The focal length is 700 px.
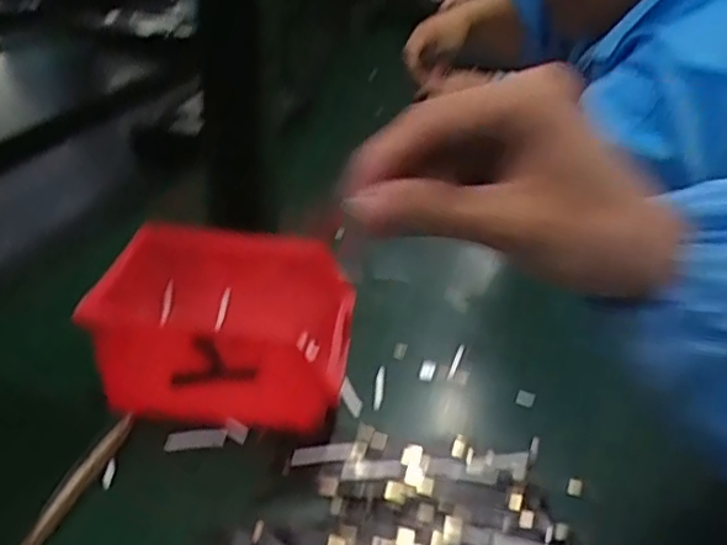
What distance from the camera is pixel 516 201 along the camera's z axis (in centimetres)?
22.9

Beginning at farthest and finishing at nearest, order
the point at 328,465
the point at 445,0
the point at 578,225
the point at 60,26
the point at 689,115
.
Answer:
the point at 445,0
the point at 60,26
the point at 689,115
the point at 328,465
the point at 578,225

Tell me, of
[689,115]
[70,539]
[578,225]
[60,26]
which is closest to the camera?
[578,225]

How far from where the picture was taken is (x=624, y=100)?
2.169ft

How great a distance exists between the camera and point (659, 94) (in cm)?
64.0

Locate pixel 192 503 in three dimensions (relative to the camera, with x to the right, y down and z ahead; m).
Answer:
(-0.086, 0.117, 0.352)

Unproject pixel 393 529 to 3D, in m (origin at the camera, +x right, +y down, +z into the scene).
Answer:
(0.015, 0.125, 0.339)

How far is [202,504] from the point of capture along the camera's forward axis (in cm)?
35.2

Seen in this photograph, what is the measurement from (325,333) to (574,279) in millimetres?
234

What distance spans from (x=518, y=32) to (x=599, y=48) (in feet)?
1.134

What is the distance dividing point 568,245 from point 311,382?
0.590 feet

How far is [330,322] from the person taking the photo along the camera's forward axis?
0.447m

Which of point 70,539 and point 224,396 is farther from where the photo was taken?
point 224,396

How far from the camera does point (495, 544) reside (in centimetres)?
33.8

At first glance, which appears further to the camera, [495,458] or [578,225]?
[495,458]

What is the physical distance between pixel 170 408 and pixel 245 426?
0.043m

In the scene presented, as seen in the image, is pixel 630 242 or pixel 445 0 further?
pixel 445 0

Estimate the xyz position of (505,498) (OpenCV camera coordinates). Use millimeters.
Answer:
(74, 118, 363)

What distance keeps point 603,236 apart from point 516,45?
88.7 centimetres

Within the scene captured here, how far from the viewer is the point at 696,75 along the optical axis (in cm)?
61.8

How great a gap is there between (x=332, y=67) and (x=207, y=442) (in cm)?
78.1

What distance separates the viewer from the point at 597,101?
678 mm

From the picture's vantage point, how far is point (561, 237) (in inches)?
9.09
